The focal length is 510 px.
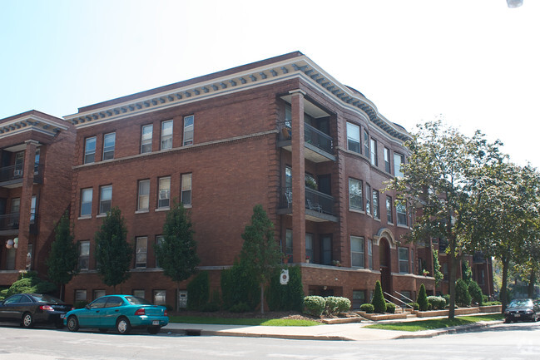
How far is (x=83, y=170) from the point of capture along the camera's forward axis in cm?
3409

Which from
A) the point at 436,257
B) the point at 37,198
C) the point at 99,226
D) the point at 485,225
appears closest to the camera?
the point at 485,225

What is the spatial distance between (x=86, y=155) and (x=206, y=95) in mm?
10674

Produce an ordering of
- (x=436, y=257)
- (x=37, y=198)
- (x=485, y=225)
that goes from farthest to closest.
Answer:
(x=436, y=257) → (x=37, y=198) → (x=485, y=225)

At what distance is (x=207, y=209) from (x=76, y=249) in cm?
868

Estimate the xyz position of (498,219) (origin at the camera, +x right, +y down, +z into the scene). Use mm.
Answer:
(10899, 1863, 24469)

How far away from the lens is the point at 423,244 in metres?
39.8

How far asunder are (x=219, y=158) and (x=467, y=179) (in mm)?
13050

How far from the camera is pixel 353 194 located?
100 feet

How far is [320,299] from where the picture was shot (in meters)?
23.3

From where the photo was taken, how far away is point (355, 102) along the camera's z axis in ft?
104

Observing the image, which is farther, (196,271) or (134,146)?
(134,146)

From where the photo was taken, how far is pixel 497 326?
2667cm

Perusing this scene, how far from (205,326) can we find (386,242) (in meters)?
17.3

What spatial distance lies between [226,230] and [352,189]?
27.1ft

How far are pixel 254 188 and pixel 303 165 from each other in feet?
9.61

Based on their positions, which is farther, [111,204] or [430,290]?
[430,290]

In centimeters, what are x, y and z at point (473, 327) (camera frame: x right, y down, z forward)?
(972, 709, 2459)

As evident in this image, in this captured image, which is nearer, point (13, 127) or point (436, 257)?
point (13, 127)

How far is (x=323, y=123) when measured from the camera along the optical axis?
31234 mm

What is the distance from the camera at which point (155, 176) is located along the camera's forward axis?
30.7 meters

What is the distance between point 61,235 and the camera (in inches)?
1180

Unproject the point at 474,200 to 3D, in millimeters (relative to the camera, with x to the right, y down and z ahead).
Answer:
(9993, 1015, 25078)
